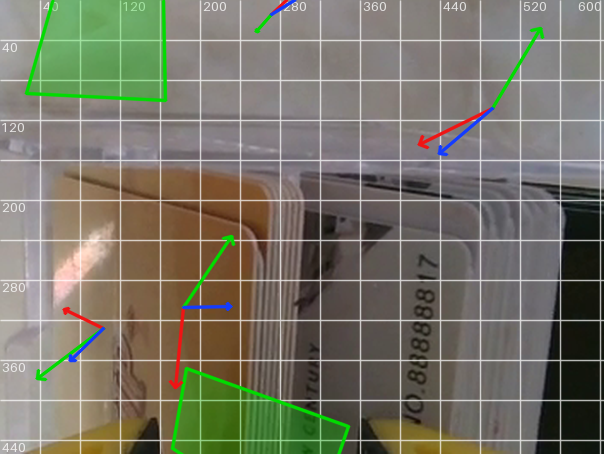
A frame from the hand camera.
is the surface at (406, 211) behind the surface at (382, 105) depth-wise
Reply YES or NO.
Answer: NO
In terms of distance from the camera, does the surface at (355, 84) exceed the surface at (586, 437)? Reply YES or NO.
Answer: YES
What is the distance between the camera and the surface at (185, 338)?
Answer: approx. 96 mm
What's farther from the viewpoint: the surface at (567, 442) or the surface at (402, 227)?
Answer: the surface at (567, 442)
